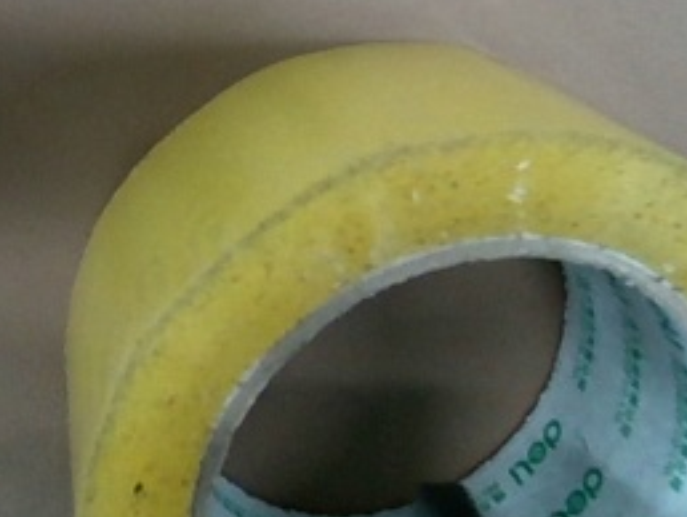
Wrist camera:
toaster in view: no
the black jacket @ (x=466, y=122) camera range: can't see any black jacket
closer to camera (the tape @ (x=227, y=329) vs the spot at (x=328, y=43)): the tape @ (x=227, y=329)
